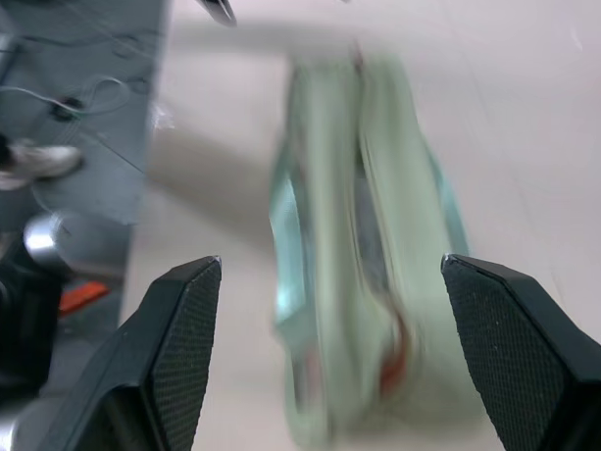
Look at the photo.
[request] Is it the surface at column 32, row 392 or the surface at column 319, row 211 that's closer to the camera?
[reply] The surface at column 319, row 211.
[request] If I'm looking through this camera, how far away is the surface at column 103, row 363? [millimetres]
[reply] 60mm.
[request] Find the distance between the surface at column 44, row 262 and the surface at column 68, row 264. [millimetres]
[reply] 24mm.
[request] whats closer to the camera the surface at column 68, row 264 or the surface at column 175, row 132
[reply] The surface at column 175, row 132.
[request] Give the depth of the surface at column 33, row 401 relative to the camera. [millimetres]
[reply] 401mm.
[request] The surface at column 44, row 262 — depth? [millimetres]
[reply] 439mm.
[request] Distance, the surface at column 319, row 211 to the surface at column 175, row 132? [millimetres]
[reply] 260mm.
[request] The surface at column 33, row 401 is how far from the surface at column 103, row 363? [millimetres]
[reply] 454mm.
